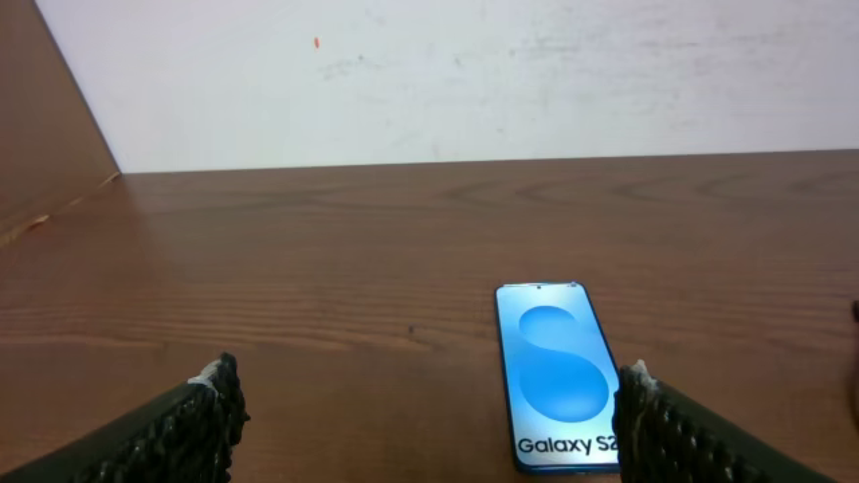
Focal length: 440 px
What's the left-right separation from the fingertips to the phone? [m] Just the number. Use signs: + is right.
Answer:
+0.084
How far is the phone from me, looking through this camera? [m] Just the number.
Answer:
0.282
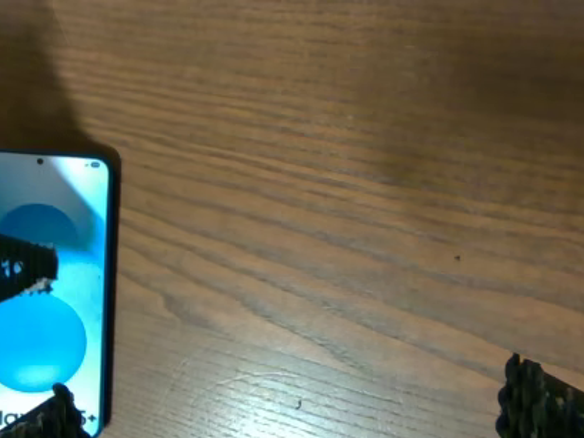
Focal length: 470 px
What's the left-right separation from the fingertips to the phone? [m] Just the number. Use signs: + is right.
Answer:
-0.129
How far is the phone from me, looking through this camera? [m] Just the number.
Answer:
0.248
